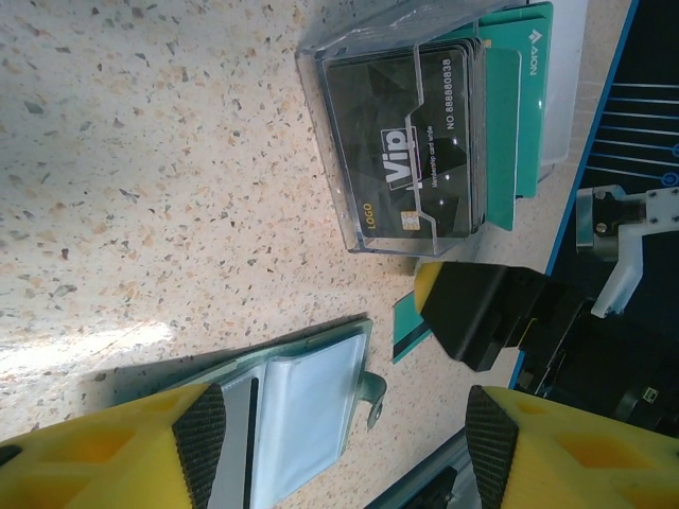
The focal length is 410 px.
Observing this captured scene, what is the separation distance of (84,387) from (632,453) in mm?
157

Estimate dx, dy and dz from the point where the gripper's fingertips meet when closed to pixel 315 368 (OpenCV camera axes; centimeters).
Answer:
(-1.4, 2.7, 12.7)

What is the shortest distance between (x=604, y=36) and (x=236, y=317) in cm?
49.2

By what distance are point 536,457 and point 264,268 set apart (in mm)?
143

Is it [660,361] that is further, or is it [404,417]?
[404,417]

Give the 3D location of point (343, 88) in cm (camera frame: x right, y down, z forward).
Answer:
(0.2, -6.7, 16.7)

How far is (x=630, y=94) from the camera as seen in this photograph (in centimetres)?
53.8

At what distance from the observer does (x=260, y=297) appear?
0.624ft

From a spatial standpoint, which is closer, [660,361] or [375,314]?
[660,361]

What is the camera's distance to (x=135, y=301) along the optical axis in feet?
0.482

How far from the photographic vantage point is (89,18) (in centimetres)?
11.3

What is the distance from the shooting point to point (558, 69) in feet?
0.640

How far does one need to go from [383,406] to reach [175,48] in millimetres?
275

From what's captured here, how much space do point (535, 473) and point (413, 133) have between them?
0.136 meters

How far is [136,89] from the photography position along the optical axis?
127 mm

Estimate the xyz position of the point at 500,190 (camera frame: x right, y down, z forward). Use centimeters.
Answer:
(7.7, -3.1, 19.8)

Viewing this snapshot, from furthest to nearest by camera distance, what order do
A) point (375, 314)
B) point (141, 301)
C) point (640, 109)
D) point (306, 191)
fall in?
point (640, 109), point (375, 314), point (306, 191), point (141, 301)

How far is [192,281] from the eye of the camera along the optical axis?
161mm

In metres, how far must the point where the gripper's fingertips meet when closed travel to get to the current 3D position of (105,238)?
0.095

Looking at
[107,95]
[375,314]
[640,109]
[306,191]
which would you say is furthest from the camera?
[640,109]

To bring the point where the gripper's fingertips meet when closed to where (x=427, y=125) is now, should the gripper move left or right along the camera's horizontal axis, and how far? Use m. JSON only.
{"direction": "right", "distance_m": 0.034}

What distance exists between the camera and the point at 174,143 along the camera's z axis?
0.140 meters

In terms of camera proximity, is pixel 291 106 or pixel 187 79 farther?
pixel 291 106

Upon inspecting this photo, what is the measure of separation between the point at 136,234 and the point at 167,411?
0.084 metres

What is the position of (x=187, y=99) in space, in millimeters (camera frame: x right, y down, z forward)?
(-52, -52, 139)

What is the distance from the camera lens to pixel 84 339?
138mm

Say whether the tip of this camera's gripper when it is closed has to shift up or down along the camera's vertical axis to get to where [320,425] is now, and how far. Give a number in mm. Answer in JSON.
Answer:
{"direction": "down", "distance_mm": 66}
